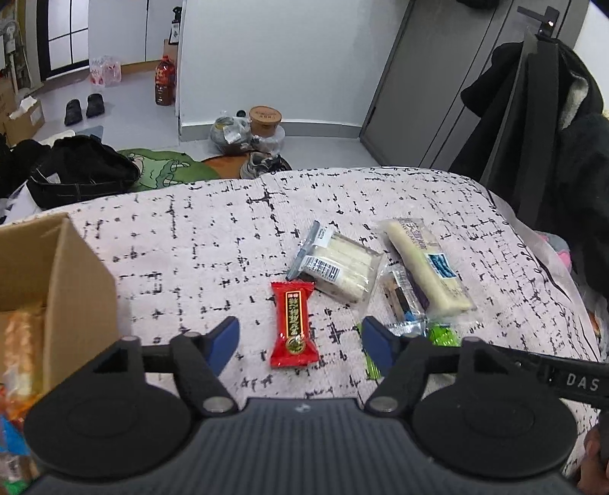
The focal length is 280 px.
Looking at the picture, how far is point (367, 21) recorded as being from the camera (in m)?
0.909

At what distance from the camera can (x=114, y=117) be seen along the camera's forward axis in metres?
1.167

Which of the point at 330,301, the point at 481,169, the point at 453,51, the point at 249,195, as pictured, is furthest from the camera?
the point at 453,51

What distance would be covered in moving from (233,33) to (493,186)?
1068 millimetres

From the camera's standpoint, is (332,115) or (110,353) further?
(332,115)

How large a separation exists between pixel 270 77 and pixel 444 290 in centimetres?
119.3

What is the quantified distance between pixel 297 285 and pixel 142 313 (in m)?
0.131

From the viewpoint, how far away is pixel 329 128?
1.346 meters

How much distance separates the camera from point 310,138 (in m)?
1.343

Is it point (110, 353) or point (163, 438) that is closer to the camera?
point (163, 438)

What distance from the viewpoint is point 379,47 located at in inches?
40.64

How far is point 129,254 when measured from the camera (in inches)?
9.06

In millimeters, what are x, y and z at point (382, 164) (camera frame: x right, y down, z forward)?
(401, -444, 1320)

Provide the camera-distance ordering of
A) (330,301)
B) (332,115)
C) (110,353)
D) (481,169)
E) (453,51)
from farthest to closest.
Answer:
(332,115) > (453,51) > (481,169) > (330,301) > (110,353)

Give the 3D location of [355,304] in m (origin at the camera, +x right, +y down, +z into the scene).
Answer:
(0.048, 0.044, 0.247)

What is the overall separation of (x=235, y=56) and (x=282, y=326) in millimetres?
1165

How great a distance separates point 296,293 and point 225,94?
1165 mm

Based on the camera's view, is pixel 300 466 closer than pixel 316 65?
Yes

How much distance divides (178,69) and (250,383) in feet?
4.017

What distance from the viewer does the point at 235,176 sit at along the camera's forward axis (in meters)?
1.017

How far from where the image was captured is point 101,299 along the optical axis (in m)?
0.149

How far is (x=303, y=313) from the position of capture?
0.690 ft

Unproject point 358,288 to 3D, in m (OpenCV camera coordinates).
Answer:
(0.047, 0.028, 0.230)
